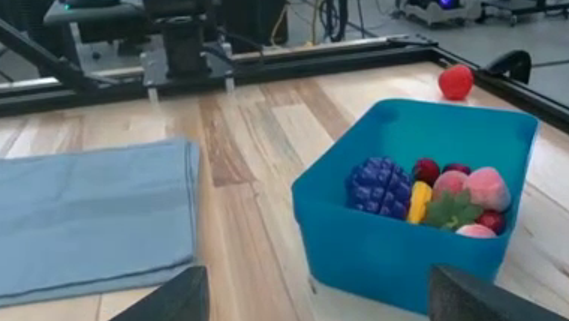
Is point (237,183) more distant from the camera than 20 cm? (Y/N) Y.
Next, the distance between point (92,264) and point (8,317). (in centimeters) Approx. 6.3 cm.
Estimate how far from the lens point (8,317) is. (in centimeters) Approx. 30.0 cm.
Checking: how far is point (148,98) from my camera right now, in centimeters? Approx. 67.7 cm.
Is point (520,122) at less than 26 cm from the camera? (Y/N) N.
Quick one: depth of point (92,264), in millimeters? Approx. 342 mm.
